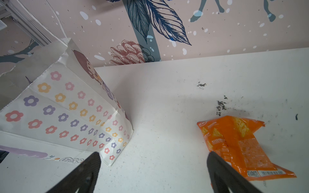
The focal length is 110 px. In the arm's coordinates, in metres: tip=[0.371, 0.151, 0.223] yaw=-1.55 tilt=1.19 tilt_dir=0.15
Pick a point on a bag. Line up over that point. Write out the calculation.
Bag: pixel (67, 108)
Where the gripper would land: (180, 178)
Error right in the picture ≈ -0.150 m
Error up in the picture ≈ 0.079 m
Picture right, in the arm's axes = (cos(yaw), sin(yaw)) = (cos(-1.55), sin(-1.55)) = (0.021, -1.000)
Picture up, in the arm's axes = (-sin(yaw), cos(yaw)) = (1.000, 0.021)
Move = error right × picture right + error up × picture up = -0.150 × (0.021, -1.000) + 0.079 × (1.000, 0.021) = (0.076, 0.152) m
New position = tip + move = (0.371, 0.151) + (0.076, 0.152) = (0.447, 0.303) m
Length of the move = √(0.076² + 0.152²) = 0.170 m
Already lined up (within 0.02 m)? 0.170 ≥ 0.02, so no
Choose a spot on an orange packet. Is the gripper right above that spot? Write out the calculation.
Orange packet: pixel (240, 145)
Where the gripper would land: (180, 178)
Error right in the picture ≈ 0.127 m
Error up in the picture ≈ 0.039 m
Picture right, in the arm's axes = (cos(yaw), sin(yaw)) = (cos(-1.55), sin(-1.55)) = (0.021, -1.000)
Picture up, in the arm's axes = (-sin(yaw), cos(yaw)) = (1.000, 0.021)
Move = error right × picture right + error up × picture up = 0.127 × (0.021, -1.000) + 0.039 × (1.000, 0.021) = (0.042, -0.126) m
New position = tip + move = (0.371, 0.151) + (0.042, -0.126) = (0.413, 0.025) m
Length of the move = √(0.042² + (-0.126)²) = 0.133 m
Lined up (within 0.02 m)? 0.133 ≥ 0.02, so no
